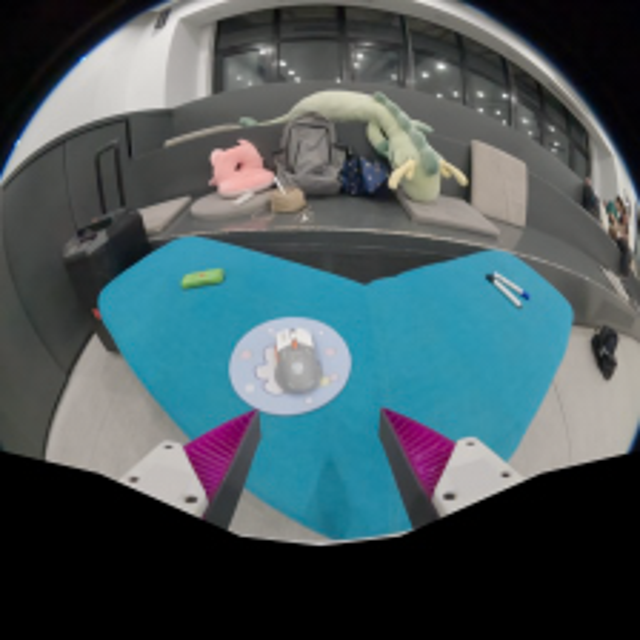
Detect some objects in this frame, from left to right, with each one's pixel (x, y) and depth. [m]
1. gray seat cushion: [155, 218], 0.931 m
2. green eraser: [212, 275], 0.564 m
3. gray seat cushion: [215, 207], 0.951 m
4. pink neck pillow: [238, 170], 1.094 m
5. gray computer mouse: [295, 364], 0.350 m
6. gray backpack: [310, 158], 0.993 m
7. dark blue bag: [358, 175], 1.056 m
8. green dragon plush toy: [418, 170], 0.871 m
9. gray seat cushion: [455, 212], 0.970 m
10. gray seat cushion: [498, 178], 1.001 m

